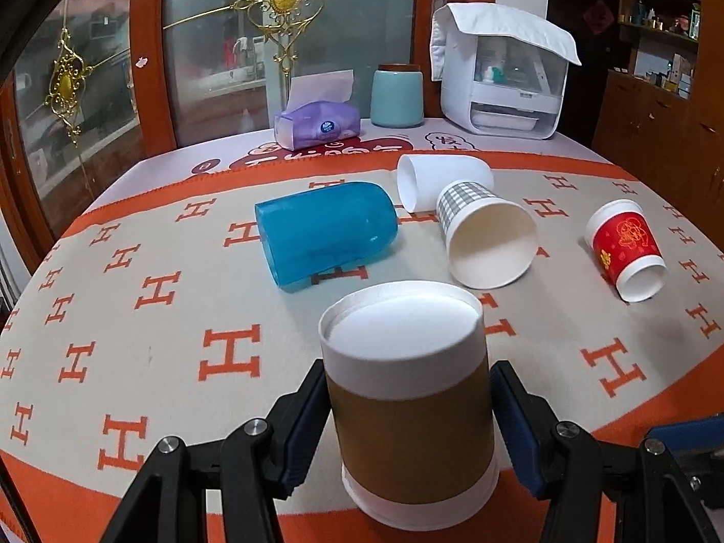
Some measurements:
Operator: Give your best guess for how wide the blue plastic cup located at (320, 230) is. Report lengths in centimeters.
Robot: 6.2 centimeters
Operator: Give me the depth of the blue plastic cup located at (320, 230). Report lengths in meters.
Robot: 0.215 meters
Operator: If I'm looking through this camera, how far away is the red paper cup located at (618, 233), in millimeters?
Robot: 234 millimeters
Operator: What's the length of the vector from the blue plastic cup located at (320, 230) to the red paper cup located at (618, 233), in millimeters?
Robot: 252 millimeters
